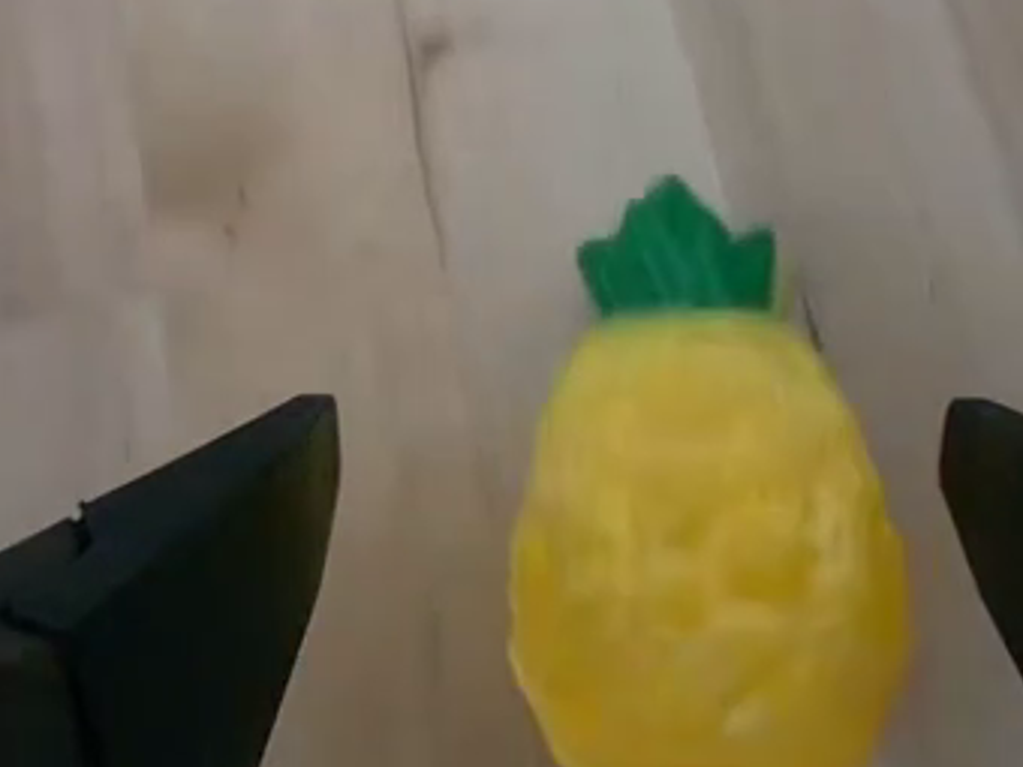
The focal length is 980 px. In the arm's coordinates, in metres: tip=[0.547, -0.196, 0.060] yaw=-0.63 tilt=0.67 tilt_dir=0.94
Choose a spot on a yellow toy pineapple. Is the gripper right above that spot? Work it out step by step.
Yellow toy pineapple: pixel (705, 506)
Spot straight below the gripper: (646, 437)
Gap right in the picture: about 0.005 m
Gap up in the picture: about -0.007 m
Picture right, in the arm's axes = (cos(yaw), sin(yaw)) = (cos(-0.63), sin(-0.63)) = (0.808, -0.589)
Picture up, in the arm's axes = (-sin(yaw), cos(yaw)) = (0.589, 0.808)
Move = gap right * picture right + gap up * picture up = 0.005 * (0.808, -0.589) + (-0.007) * (0.589, 0.808) = (0.000, -0.009) m
Goal = tip + move = (0.547, -0.196) + (0.000, -0.009) = (0.547, -0.205) m
Distance to move = sqrt(0.000^2 + (-0.009)^2) = 0.009 m
Lined up (within 0.02 m)? 0.009 < 0.02, so yes
